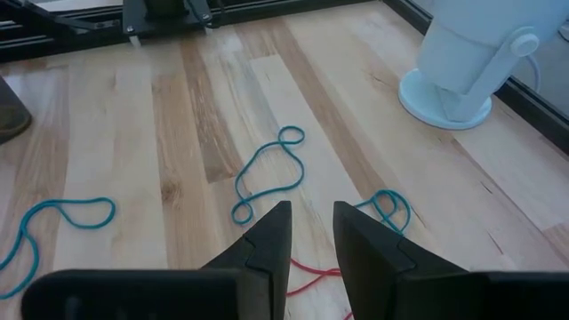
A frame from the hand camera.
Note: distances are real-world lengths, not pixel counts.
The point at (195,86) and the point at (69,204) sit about 18.9 centimeters from each other.
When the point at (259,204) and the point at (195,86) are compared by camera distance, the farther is the point at (195,86).
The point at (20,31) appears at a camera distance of 40.5 centimeters.
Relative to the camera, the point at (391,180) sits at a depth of 27.7 centimeters.
